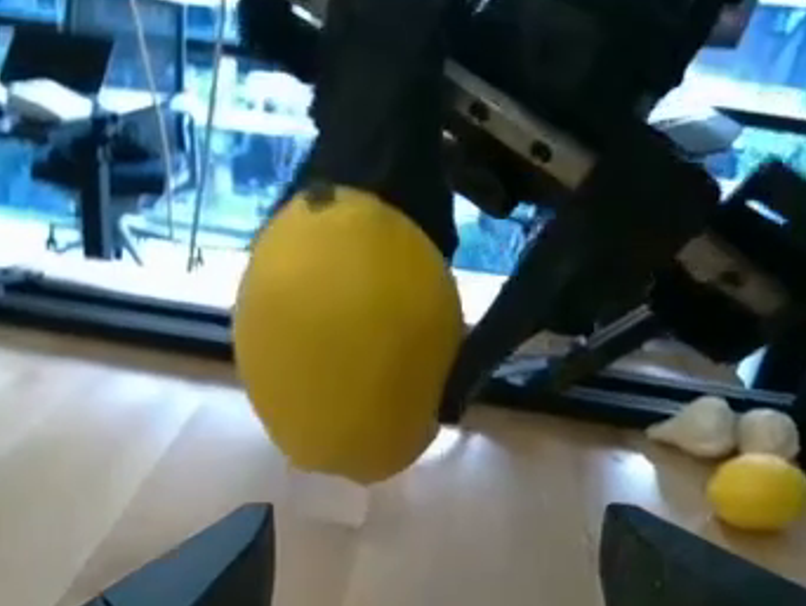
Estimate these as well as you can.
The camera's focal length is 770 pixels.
What is the Euclidean distance between the garlic bulb @ (701, 430) and the yellow lemon @ (349, 305) in centimeters? Reply in plain English.

It comes to 48.3 centimeters.

Please tell me the depth of the yellow lemon @ (349, 305) as seen from the camera. Give it in centimeters. Reply in plain English.

Looks like 15.6 centimeters.

Find the distance between the garlic bulb @ (701, 430) and the camera. Give it in centimeters. Reply in plain English.

That's 56.8 centimeters.

